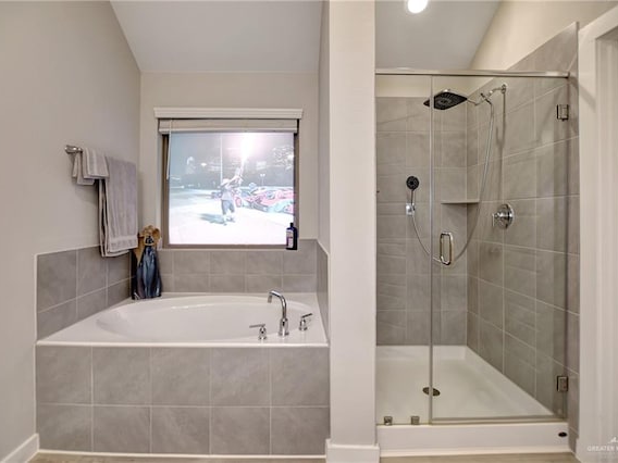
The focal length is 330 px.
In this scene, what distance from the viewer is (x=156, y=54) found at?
2577mm

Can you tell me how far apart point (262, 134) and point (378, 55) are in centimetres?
112

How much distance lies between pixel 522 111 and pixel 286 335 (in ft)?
5.78

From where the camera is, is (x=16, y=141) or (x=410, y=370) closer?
(x=16, y=141)

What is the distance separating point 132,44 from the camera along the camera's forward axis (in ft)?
8.21

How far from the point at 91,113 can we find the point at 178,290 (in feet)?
4.74

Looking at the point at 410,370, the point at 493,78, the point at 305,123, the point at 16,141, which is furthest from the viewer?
the point at 305,123

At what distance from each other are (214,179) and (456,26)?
2.22m

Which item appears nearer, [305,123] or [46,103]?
[46,103]

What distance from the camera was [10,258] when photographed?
147 cm

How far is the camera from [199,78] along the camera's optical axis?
8.90 ft

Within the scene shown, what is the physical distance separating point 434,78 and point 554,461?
1.97 meters

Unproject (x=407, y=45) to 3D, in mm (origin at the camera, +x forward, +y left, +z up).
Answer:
(2561, -763, 1451)

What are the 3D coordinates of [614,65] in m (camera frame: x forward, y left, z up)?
(1.51, -1.38, 0.75)

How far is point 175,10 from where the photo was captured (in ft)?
7.62

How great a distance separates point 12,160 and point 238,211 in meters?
1.55

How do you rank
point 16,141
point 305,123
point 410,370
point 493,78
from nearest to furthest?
1. point 16,141
2. point 493,78
3. point 410,370
4. point 305,123

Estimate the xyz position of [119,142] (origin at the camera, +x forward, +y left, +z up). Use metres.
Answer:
(2.38, 1.41, 0.66)

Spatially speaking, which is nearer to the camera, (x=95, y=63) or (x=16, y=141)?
(x=16, y=141)

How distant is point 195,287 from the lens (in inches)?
107

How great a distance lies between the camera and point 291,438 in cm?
158

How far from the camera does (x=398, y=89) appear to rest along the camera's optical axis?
182cm

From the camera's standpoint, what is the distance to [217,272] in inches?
107
